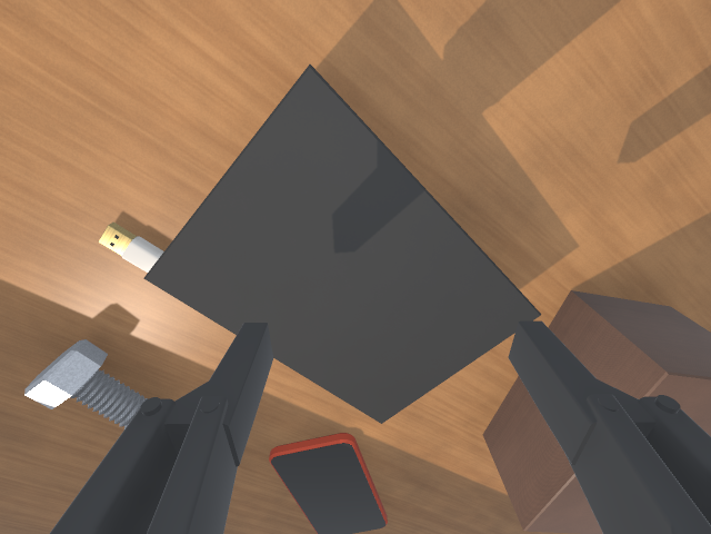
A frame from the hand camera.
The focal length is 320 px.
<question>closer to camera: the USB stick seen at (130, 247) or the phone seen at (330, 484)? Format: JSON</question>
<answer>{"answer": "USB stick"}</answer>
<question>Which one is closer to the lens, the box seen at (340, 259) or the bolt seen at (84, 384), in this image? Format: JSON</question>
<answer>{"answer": "box"}</answer>
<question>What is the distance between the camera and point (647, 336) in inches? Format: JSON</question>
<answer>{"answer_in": 6.3}</answer>
